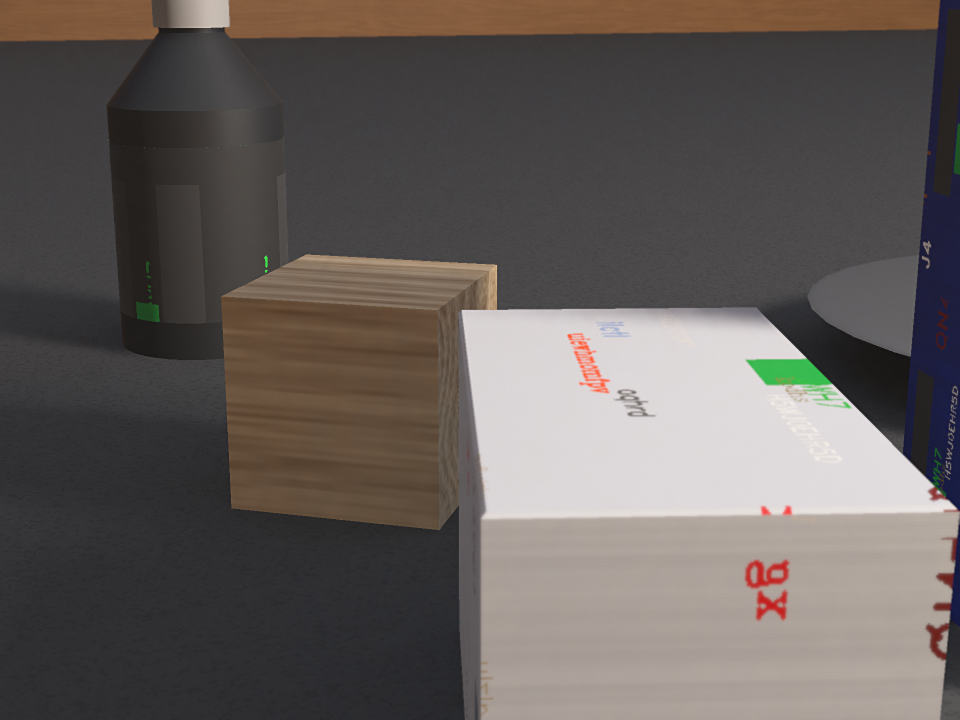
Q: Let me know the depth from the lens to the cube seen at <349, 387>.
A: 39.2 cm.
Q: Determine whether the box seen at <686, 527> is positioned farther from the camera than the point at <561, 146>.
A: Nope.
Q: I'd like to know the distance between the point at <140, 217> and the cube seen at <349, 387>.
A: Close to 20.3 cm.
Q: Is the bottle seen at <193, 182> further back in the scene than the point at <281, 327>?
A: Yep.
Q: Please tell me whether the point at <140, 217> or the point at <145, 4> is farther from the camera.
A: Probably the point at <145, 4>.
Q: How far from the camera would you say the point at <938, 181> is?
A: I'd estimate 33.7 cm.
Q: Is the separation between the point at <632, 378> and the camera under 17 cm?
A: Nope.
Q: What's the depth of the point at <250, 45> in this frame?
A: The camera is 294.4 cm from the point at <250, 45>.
